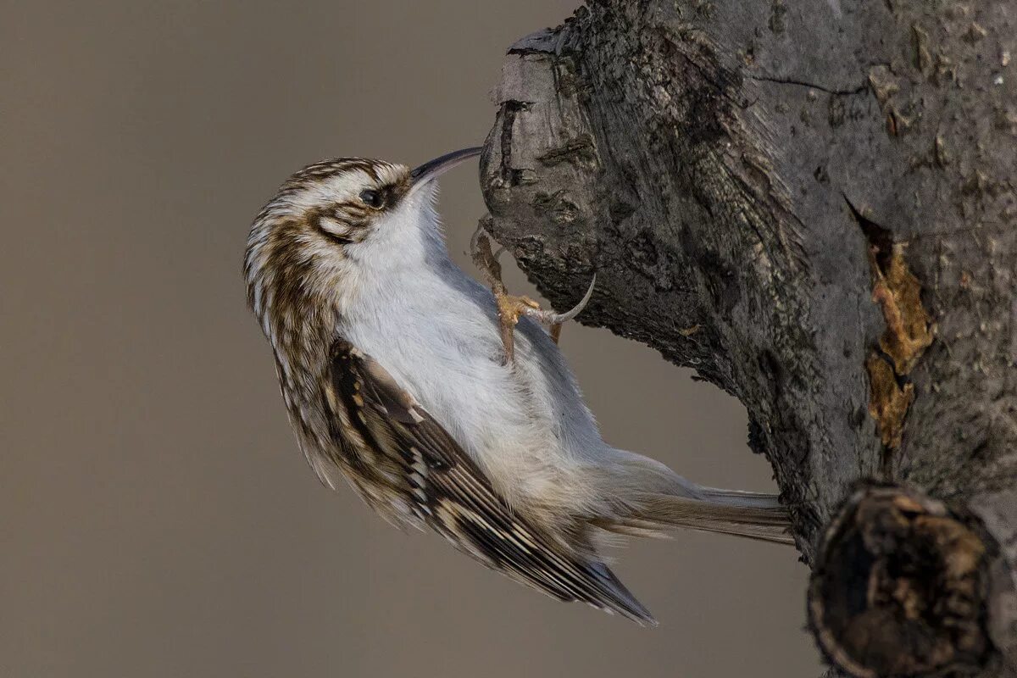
pixel column 818, row 174 distance from viewpoint: 188 mm
measured depth of pixel column 358, row 392: 251 mm
sensor-to-bird at column 454, row 391 distance: 251 mm
sensor-to-pixel column 708, row 195 distance: 200 mm
pixel column 933, row 469 distance to camera: 171 mm
